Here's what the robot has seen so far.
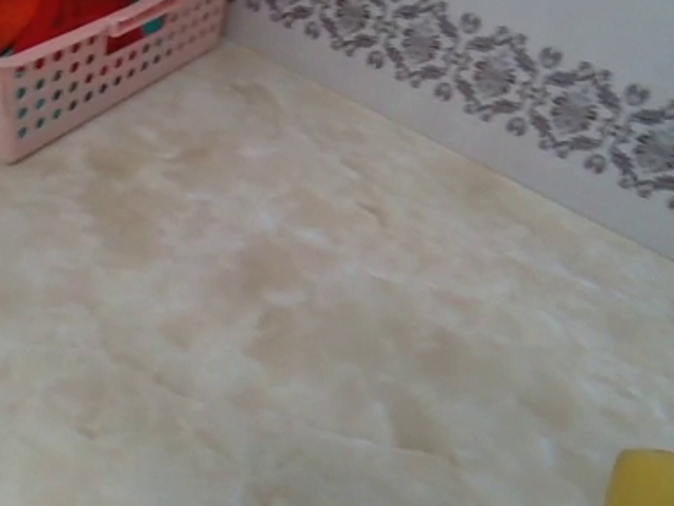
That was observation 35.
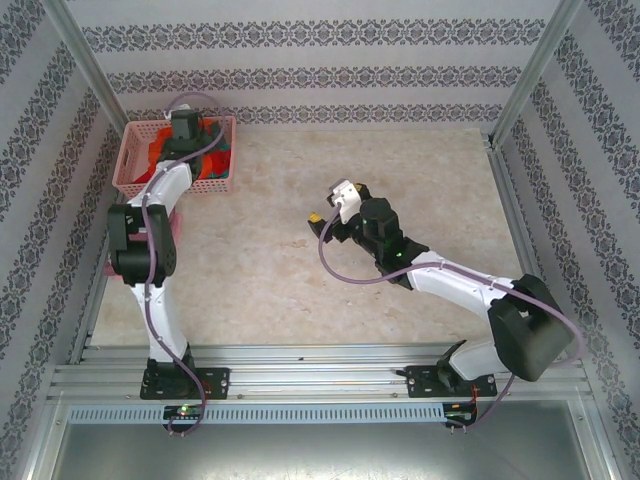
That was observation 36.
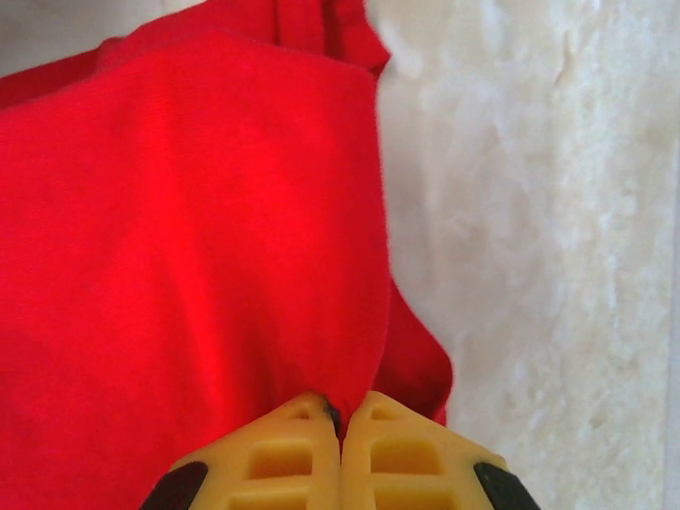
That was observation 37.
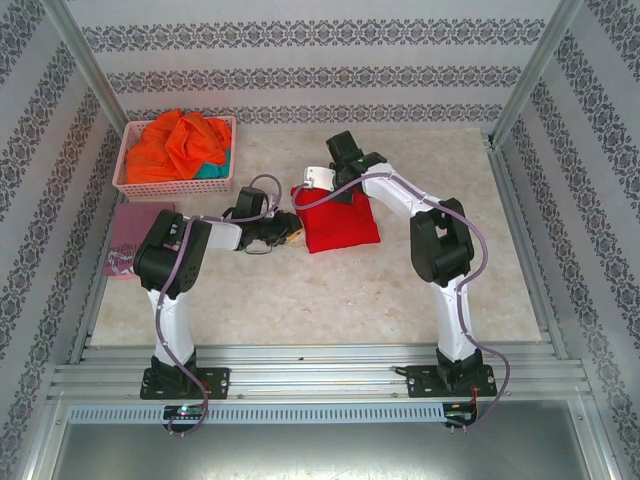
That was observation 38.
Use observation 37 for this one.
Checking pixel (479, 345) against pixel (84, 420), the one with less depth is pixel (84, 420).
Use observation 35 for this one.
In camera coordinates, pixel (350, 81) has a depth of 22.3 inches.
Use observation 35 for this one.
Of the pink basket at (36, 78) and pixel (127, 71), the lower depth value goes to the pink basket at (36, 78).
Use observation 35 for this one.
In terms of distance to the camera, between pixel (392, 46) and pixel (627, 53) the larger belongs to pixel (392, 46).
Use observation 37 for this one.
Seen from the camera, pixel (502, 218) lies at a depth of 8.4 inches.
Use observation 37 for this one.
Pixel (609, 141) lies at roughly 9.6 inches from the camera.
